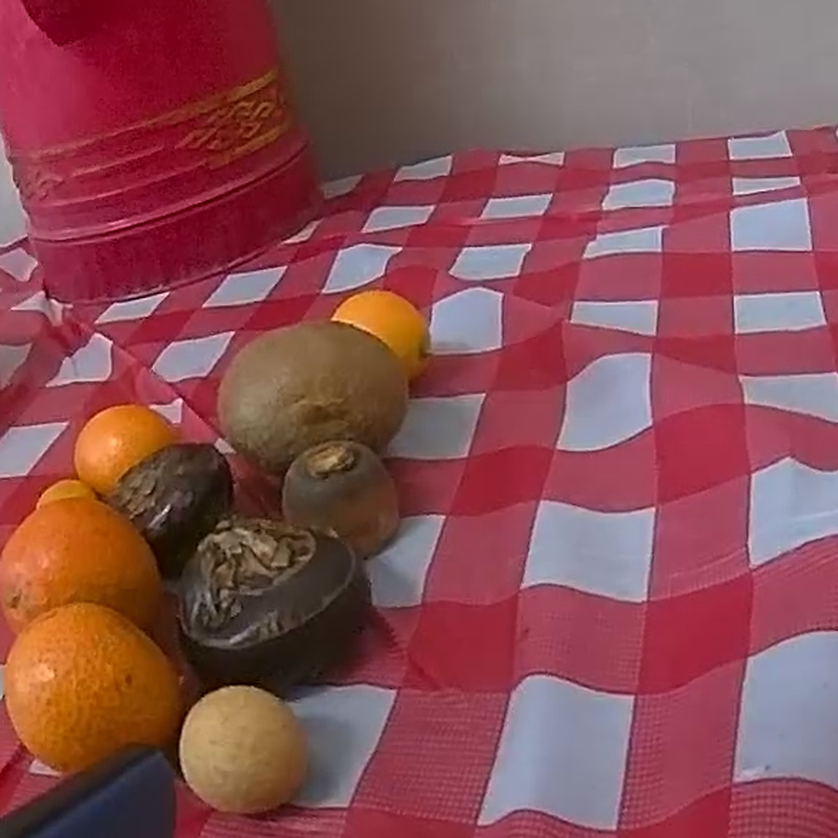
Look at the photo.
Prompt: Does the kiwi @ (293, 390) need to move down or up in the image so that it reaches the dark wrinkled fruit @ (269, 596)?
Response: down

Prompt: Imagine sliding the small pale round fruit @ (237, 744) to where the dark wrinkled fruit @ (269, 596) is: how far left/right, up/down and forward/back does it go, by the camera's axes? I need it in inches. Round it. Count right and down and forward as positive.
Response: +0, -1, +1

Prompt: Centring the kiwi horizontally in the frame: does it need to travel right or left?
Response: right

